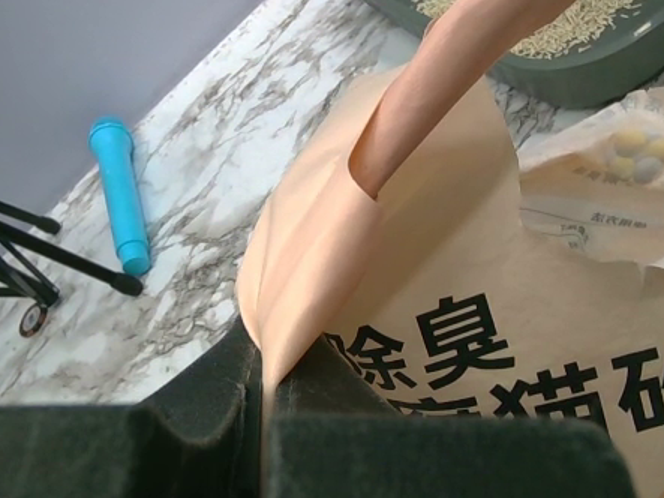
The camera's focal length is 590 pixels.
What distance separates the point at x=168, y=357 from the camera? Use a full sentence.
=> The z-distance from the camera to the point at x=168, y=357 is 482 millimeters.
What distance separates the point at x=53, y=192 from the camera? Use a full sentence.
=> The z-distance from the camera to the point at x=53, y=192 is 720 millimeters.
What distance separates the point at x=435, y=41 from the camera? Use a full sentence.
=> The z-distance from the camera to the point at x=435, y=41 is 96 millimeters.
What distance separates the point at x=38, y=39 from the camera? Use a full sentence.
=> The z-distance from the camera to the point at x=38, y=39 is 615 millimeters.
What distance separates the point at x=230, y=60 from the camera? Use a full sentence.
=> The z-distance from the camera to the point at x=230, y=60 is 671 millimeters.
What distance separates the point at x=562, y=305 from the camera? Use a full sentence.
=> The z-distance from the camera to the point at x=562, y=305 is 150 millimeters.
